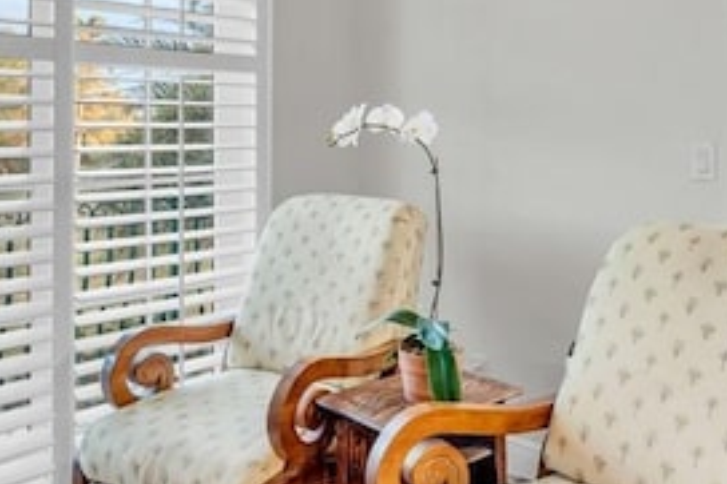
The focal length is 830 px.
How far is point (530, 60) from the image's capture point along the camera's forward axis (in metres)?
2.83

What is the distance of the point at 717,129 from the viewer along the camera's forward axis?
7.73ft

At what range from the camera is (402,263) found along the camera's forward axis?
251 centimetres

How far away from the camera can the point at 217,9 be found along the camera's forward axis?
2.93 m

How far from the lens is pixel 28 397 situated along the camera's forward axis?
2485 millimetres

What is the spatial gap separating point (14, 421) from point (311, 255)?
3.12ft

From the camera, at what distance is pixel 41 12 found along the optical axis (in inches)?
96.2

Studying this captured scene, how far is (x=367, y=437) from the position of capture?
2169 mm

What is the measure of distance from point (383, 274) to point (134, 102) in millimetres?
1003

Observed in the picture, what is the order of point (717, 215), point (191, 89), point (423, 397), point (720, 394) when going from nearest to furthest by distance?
point (720, 394) → point (423, 397) → point (717, 215) → point (191, 89)

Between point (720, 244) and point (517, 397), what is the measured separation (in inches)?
27.2

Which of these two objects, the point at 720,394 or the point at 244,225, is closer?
the point at 720,394

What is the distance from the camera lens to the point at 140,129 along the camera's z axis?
9.02ft

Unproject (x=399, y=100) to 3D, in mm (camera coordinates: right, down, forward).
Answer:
(153, -586, 3325)

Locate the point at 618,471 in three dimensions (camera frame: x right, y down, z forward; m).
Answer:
(0.52, 0.46, 1.72)

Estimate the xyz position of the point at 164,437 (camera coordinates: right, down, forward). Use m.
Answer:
(-0.51, 0.49, 2.26)

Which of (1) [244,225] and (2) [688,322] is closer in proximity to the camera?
(2) [688,322]

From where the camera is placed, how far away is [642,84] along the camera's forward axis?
2.52 metres

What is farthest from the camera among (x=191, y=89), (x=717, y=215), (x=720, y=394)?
(x=191, y=89)

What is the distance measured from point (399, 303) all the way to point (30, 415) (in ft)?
3.60

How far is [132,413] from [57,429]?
322 millimetres

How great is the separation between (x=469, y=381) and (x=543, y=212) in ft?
2.75
